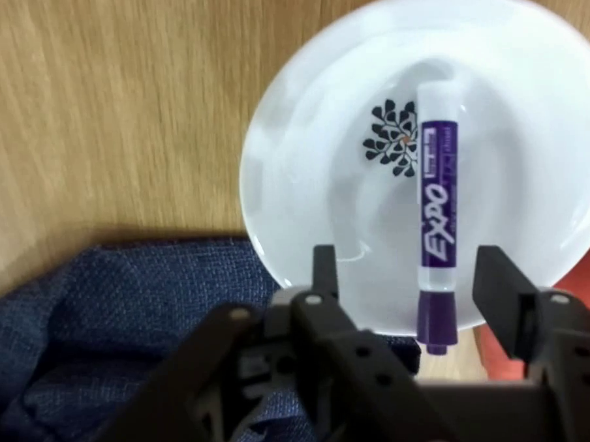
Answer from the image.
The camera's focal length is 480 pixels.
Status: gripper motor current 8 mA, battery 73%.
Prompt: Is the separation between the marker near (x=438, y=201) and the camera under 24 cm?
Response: Yes.

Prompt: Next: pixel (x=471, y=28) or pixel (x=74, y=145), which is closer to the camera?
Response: Pixel (x=471, y=28).

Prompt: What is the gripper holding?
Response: Nothing; its jaws are open

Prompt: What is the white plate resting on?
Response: A wooden surface

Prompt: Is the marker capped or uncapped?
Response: The marker is capped.

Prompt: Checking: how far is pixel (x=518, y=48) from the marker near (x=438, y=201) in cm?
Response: About 6.1 cm.

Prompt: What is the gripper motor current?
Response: 8 mA

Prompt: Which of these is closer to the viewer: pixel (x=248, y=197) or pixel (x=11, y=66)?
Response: Pixel (x=248, y=197).

